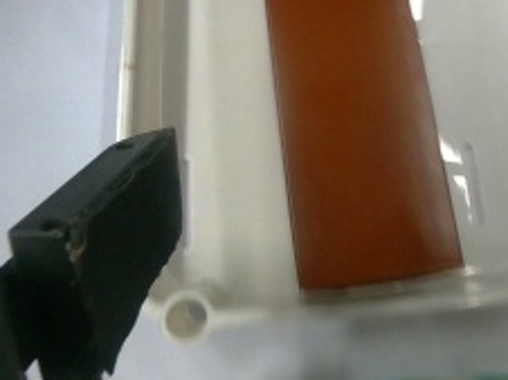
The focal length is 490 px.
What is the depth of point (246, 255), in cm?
18.9
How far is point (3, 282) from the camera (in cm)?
6.2
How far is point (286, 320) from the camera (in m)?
0.187
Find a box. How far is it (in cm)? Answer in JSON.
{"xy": [354, 91], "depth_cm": 15.1}
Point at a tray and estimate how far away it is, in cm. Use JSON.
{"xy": [156, 34], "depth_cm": 19.4}
